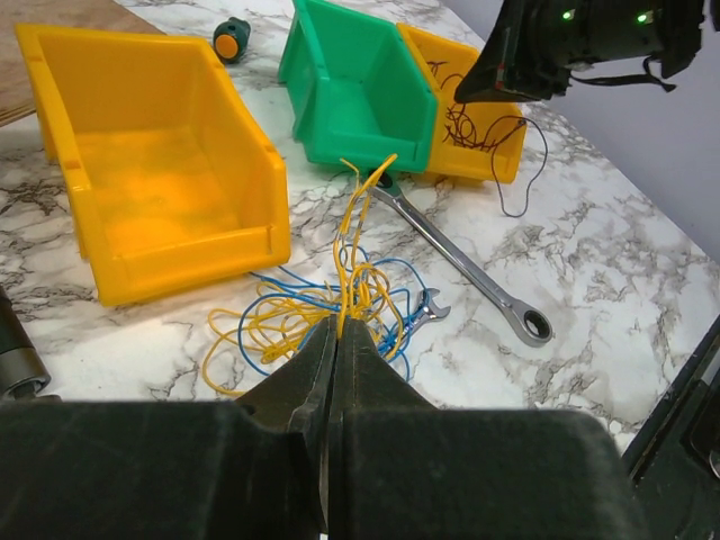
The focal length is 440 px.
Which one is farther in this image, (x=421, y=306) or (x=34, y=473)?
(x=421, y=306)

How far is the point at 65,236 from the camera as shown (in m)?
0.283

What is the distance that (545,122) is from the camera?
2.279ft

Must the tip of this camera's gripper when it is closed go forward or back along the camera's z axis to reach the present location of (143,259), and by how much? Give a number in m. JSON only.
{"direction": "forward", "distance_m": 0.100}

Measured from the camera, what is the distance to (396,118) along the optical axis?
46.3 centimetres

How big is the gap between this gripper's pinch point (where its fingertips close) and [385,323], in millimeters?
195

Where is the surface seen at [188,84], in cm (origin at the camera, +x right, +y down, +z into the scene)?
(-13.7, -15.0, 34.4)

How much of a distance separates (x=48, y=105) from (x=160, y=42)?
102mm

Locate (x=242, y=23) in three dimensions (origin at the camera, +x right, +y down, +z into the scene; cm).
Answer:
(-12.8, -26.7, 46.3)

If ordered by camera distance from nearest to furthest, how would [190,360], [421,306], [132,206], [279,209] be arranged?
[190,360] → [279,209] → [132,206] → [421,306]

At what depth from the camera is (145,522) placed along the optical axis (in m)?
0.028

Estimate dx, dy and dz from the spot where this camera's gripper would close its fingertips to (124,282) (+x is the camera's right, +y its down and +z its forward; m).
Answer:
(-0.126, -0.015, 0.094)

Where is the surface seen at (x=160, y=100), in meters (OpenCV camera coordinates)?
(-0.159, -0.137, 0.343)

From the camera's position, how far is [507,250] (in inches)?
18.16

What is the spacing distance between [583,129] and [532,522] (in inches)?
33.13

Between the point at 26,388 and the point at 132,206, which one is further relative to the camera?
the point at 132,206

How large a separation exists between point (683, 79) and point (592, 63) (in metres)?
0.421

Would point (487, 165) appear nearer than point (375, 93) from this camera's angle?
Yes

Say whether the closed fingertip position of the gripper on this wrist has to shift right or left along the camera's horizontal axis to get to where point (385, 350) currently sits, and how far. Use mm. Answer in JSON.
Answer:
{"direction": "right", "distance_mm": 23}

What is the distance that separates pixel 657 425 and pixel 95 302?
0.468m

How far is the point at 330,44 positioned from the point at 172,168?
0.785 ft

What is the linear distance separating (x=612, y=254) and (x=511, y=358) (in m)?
0.263

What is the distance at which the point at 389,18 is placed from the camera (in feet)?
2.282

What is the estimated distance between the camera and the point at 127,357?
0.257 meters

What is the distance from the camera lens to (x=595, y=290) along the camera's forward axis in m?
0.482

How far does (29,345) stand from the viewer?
8.83 inches

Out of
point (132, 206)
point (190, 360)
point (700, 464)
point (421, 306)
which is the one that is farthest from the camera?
point (700, 464)
